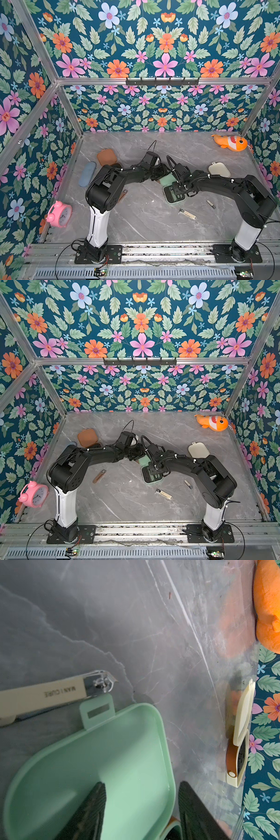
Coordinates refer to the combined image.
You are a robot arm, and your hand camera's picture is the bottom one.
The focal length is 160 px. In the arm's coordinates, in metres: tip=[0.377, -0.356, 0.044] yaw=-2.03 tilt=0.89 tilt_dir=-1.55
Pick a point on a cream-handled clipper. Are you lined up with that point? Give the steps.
Cream-handled clipper: at (44, 698)
Where the gripper would land if lowered vertically: (118, 773)
Error right in the image ≈ -0.044 m
Error up in the image ≈ 0.054 m
Image right, in the arm's axes = (cos(yaw), sin(yaw)) = (cos(-2.03), sin(-2.03)) = (-0.443, -0.896)
Image up, in the arm's axes = (-sin(yaw), cos(yaw)) = (0.896, -0.443)
Move = error right × image right + error up × image up = -0.044 × (-0.443, -0.896) + 0.054 × (0.896, -0.443) = (0.068, 0.016) m
Goal = tip + move = (0.377, -0.356) + (0.068, 0.016) = (0.445, -0.340) m
Distance to move = √(0.068² + 0.016²) = 0.070 m
Lined up (within 0.02 m)? 0.070 ≥ 0.02, so no
